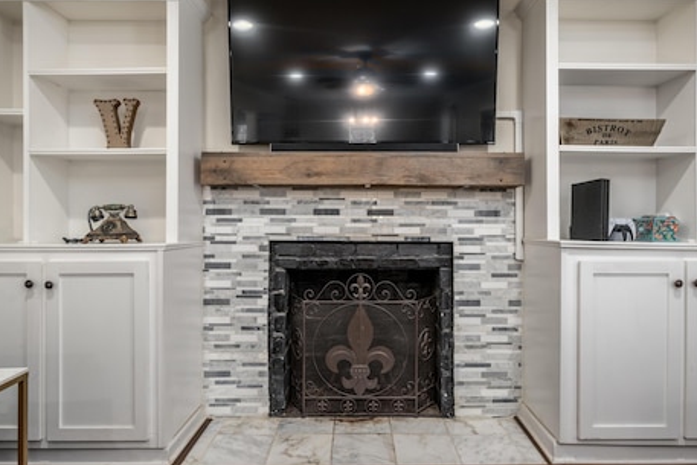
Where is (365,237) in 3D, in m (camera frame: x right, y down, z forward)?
(0.09, 0.02, 2.82)

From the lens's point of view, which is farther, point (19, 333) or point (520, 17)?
point (520, 17)

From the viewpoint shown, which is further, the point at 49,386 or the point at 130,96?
the point at 130,96

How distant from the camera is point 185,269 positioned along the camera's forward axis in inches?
101

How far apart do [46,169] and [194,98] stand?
0.79 metres

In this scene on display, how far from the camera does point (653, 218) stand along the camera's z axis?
2501mm

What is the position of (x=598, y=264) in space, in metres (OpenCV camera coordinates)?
(1.08, 0.14, 2.27)

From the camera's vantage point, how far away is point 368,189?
2.82m

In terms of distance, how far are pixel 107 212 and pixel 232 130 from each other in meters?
0.73

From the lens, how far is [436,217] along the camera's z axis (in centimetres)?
283

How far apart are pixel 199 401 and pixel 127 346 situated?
0.67 metres

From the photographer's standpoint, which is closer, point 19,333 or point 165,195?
point 19,333

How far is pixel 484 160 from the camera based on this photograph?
262cm

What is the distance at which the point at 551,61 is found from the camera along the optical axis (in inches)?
95.4

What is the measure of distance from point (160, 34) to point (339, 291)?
167 cm

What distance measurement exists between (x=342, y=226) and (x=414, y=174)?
0.50 metres

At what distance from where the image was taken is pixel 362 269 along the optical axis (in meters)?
2.85

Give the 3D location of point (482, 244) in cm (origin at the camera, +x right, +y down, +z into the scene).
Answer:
(72, 6, 283)

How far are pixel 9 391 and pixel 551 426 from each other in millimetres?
2385

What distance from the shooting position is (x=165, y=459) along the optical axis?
2323 millimetres

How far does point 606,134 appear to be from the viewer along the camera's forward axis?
2497 millimetres
